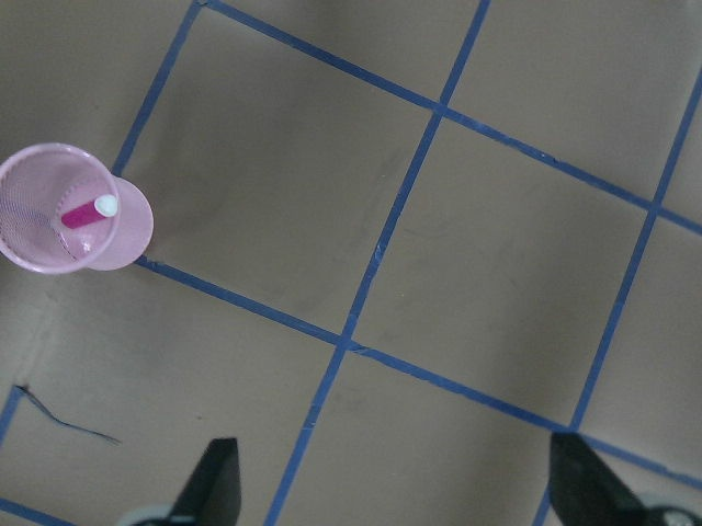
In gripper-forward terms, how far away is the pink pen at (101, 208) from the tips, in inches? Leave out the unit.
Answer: 7.7
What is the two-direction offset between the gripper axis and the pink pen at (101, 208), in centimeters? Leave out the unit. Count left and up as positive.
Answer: 18.4, 7.4
